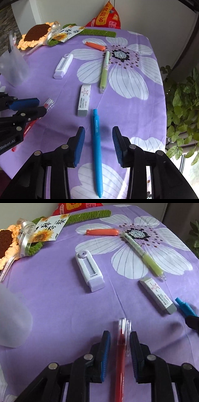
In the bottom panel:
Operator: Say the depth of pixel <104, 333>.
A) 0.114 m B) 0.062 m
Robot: A) 0.114 m
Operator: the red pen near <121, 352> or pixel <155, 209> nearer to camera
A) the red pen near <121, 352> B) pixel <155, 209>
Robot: A) the red pen near <121, 352>
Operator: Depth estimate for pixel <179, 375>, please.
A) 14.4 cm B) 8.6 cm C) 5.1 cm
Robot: C) 5.1 cm
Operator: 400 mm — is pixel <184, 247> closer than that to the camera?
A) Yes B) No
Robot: A) Yes
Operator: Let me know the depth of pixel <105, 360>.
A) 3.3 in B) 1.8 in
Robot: A) 3.3 in
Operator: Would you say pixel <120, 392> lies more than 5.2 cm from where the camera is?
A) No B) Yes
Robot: B) Yes
